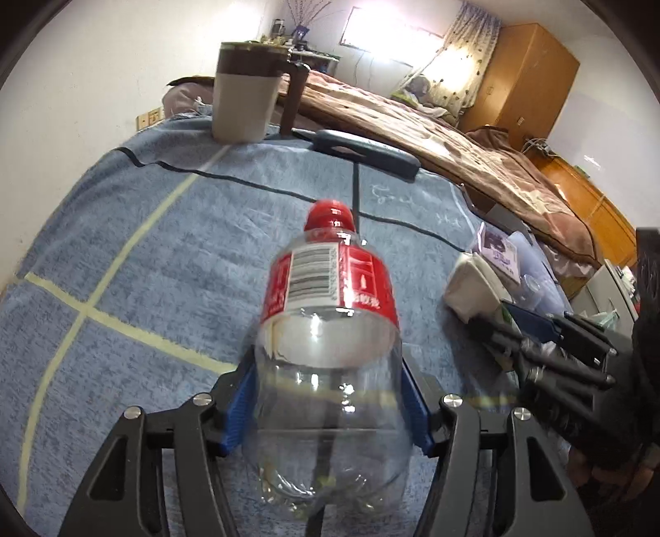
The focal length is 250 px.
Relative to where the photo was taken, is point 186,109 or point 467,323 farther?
point 186,109

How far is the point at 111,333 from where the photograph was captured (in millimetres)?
98

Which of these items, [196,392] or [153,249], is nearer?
[196,392]

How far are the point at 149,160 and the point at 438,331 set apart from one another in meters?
0.303

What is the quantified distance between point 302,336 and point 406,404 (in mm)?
46

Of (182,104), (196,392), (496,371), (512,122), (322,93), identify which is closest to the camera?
(196,392)

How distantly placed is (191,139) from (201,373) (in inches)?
10.42

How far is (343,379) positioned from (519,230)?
0.441m

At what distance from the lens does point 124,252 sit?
13.0cm

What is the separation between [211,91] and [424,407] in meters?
0.722

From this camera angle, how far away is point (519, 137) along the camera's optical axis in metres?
1.394

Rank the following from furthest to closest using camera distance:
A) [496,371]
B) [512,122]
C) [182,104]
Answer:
[512,122] > [182,104] > [496,371]

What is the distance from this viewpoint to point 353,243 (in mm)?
105

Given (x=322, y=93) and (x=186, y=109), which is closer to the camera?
(x=186, y=109)

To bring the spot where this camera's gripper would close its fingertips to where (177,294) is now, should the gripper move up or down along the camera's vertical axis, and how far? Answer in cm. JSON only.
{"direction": "up", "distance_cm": 3.0}

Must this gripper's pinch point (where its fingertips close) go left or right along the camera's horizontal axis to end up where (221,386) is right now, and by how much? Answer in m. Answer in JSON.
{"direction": "left", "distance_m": 0.037}

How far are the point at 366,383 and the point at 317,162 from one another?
25.6cm

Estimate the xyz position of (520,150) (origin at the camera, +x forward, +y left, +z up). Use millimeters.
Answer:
(1443, -1643, 1136)

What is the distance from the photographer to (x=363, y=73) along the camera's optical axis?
1904mm

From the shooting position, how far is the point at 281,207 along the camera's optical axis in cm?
19.9

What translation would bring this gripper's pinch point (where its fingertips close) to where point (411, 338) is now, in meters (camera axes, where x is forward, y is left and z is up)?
(0.021, -0.054, 0.001)

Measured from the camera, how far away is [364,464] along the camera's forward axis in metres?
0.061

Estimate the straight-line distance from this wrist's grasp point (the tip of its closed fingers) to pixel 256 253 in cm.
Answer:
7.8

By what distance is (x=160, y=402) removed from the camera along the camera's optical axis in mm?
90

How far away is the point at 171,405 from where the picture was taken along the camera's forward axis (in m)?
0.091

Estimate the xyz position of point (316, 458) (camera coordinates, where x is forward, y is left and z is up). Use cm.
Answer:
(6.1, 0.3, -4.9)

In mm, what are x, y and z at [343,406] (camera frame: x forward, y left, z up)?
(69, -5, -35)
